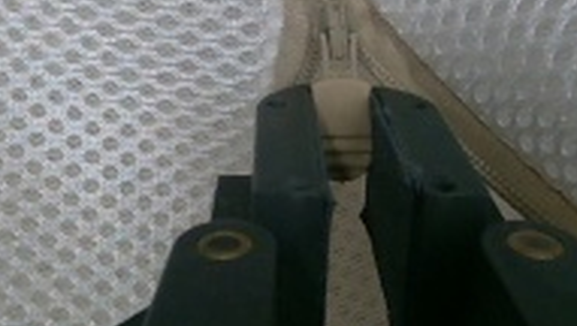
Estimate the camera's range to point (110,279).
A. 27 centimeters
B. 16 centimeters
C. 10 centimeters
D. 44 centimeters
C
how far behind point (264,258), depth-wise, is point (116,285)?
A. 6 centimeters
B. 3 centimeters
B
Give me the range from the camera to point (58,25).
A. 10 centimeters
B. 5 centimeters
A
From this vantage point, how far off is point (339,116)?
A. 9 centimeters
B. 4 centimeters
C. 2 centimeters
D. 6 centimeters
A
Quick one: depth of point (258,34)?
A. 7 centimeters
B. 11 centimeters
B
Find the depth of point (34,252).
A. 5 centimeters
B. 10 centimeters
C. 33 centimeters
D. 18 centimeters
B
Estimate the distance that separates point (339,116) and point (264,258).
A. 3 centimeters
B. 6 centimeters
A
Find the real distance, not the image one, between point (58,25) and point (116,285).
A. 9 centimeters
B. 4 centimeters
B
